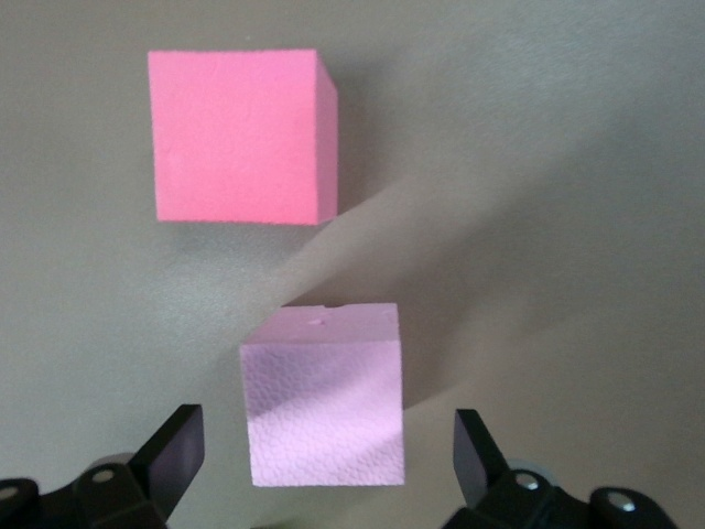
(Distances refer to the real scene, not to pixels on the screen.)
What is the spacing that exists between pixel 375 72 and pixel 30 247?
0.661 feet

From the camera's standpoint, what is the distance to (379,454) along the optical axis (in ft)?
0.538

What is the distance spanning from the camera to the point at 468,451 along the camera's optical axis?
0.428 feet

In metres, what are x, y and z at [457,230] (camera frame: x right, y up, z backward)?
(0.050, 0.019, -0.209)

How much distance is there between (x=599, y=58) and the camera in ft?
0.633

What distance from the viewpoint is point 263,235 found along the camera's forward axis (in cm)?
21.6

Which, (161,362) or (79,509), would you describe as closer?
(79,509)

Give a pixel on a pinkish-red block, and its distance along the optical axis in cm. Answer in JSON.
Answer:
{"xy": [241, 136], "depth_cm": 14.9}

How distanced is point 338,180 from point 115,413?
0.180 metres

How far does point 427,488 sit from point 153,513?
7.17 inches

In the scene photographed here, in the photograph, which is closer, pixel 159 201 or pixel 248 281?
pixel 159 201

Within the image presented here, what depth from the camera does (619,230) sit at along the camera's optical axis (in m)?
0.204

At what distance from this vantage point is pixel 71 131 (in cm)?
21.4

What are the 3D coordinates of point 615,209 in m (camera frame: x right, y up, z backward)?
(0.124, 0.028, -0.203)

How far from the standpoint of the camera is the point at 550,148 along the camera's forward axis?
7.89 inches

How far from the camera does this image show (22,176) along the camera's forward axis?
0.220 meters

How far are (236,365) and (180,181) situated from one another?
112 mm
